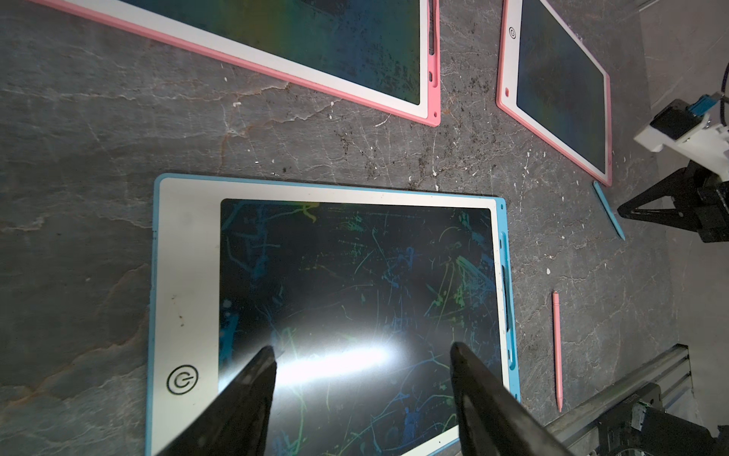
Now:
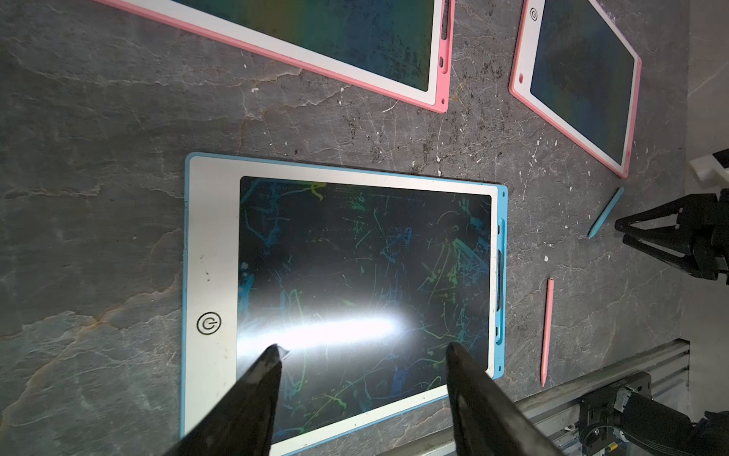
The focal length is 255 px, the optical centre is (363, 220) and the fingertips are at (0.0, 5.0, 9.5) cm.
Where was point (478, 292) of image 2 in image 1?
[487, 313]
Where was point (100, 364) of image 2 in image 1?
[33, 450]
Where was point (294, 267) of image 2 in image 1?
[285, 301]
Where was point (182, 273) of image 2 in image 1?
[149, 320]
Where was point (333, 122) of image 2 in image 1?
[324, 137]
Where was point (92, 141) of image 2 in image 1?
[36, 165]
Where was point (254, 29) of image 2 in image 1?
[235, 40]
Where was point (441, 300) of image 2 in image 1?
[449, 325]
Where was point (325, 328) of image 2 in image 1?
[324, 370]
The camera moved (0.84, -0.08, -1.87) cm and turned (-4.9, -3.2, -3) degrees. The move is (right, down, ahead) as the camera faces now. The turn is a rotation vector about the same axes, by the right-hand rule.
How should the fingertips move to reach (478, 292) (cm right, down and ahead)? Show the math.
In image 1: (487, 313)
Lens distortion: small
With the camera's turn undone = (487, 313) rotated by (4.9, 3.2, 3) degrees = (497, 298)
Disparity in x = 497 - 478 = 19 px
Pixels from centre = 497 - 363 = 134 px
Depth = (focal length * move right - pixels from centre * move ahead) / disparity = (255 * 0.84 - 134 * (-1.87)) / 19 = (214.2 - (-250.58)) / 19 = 464.78 / 19 = 24.5 cm
Right of the camera ~ 11.1 cm
Down from the camera ~ 6.5 cm
From the fingertips = (right, down, depth) - fingertips = (11.1, 6.5, 24.5) - (0.0, 5.0, 9.5) = (11.1, 1.5, 15.0) cm
Would the fingertips close on that exact spot? no
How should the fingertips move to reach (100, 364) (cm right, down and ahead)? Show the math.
In image 1: (33, 450)
Lens distortion: small
With the camera's turn undone = (33, 450) rotated by (4.9, 3.2, 3) degrees = (78, 386)
Disparity in x = 78 - 100 = -22 px
Pixels from centre = 78 - 363 = -285 px
Depth = (focal length * move right - pixels from centre * move ahead) / disparity = (255 * 0.84 - (-285) * (-1.87)) / (-22) = (214.2 - 532.95) / (-22) = -318.75 / (-22) = 14.5 cm
Right of the camera ~ -15.0 cm
Down from the camera ~ 7.7 cm
From the fingertips = (right, down, depth) - fingertips = (-15.0, 7.7, 14.5) - (0.0, 5.0, 9.5) = (-15.0, 2.7, 5.0) cm
Would the fingertips close on that exact spot? no
